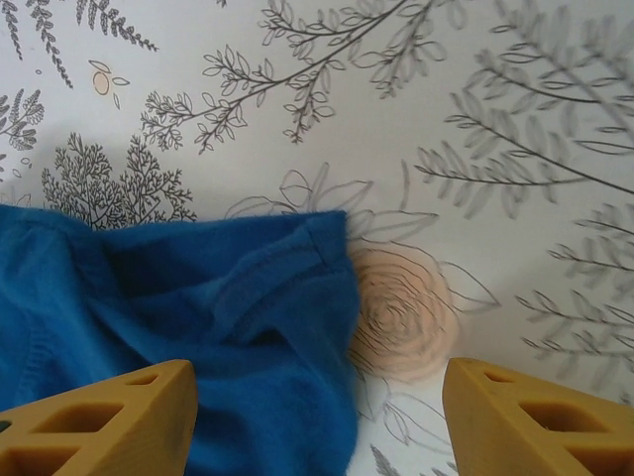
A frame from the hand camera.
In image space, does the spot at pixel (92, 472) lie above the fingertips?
No
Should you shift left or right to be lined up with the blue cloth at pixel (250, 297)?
Left
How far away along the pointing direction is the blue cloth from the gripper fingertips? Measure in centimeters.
Roughly 1.3 centimeters
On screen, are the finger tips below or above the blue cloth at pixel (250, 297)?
Below
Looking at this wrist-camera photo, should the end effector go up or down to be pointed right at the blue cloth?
Up
